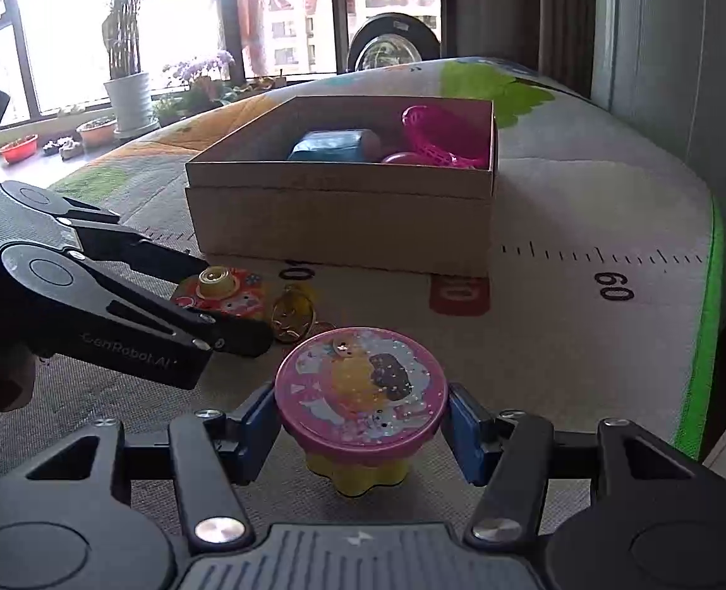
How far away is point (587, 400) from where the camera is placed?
0.194m

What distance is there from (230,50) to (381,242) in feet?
9.404

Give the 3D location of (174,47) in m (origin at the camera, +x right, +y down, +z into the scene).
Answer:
(-1.200, -1.556, 2.511)

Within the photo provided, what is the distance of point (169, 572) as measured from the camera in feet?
0.152

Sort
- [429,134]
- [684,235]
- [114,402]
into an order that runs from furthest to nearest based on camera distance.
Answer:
[429,134]
[684,235]
[114,402]

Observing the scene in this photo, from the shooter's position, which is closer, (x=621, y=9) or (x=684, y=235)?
(x=684, y=235)

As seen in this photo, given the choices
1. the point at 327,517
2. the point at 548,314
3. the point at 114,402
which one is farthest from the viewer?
the point at 548,314

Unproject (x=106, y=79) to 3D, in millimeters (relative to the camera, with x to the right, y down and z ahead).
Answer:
(-1573, -1304, 2347)

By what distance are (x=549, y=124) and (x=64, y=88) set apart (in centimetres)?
365.2

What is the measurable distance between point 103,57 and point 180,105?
83.6cm

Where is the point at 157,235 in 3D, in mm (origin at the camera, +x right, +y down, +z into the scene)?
(-164, -47, 349)

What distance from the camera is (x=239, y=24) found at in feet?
8.160

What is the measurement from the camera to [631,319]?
0.238 metres

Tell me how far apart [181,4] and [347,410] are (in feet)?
10.140

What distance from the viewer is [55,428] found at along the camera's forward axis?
0.187m

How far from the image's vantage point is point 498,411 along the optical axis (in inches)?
7.68

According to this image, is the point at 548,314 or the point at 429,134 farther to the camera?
the point at 429,134

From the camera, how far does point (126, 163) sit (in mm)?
520

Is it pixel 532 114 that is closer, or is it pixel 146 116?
pixel 532 114

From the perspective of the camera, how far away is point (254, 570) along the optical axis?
0.049 m

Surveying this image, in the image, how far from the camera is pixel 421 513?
15.4 cm

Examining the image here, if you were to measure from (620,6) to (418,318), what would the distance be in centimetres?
60.3

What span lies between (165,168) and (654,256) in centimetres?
48.9
